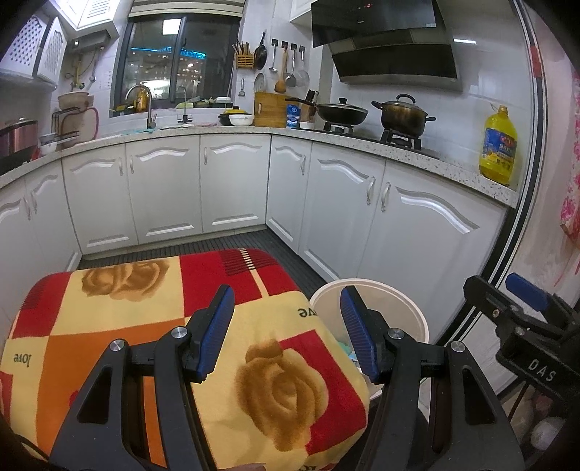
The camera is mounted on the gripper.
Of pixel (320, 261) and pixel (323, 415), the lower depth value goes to pixel (323, 415).
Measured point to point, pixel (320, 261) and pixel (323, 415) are 0.967 m apart.
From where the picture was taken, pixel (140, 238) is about 1.218 m away.
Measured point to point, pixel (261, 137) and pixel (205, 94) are 0.816 m apart.
